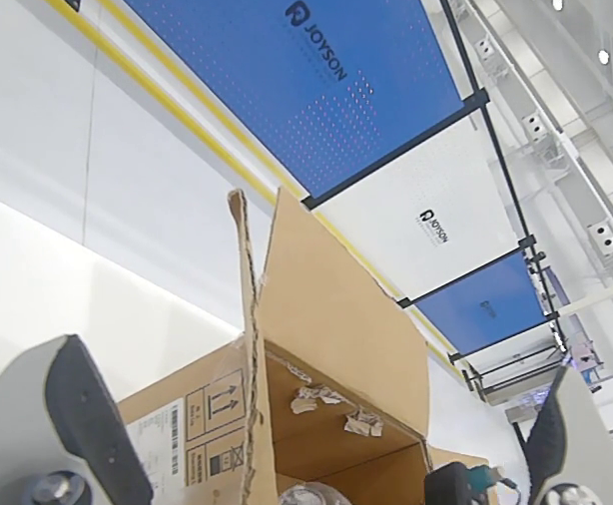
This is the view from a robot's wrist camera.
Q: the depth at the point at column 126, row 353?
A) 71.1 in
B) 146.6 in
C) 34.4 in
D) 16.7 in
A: D)
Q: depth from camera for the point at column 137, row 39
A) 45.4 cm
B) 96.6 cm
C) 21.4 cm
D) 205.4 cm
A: D)
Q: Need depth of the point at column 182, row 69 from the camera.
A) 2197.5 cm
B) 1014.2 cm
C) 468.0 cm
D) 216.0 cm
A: D)
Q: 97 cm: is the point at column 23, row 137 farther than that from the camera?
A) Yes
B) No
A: A)
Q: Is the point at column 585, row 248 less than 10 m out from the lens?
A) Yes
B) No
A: A)
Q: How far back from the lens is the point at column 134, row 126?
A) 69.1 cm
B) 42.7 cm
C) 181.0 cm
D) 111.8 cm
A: C)
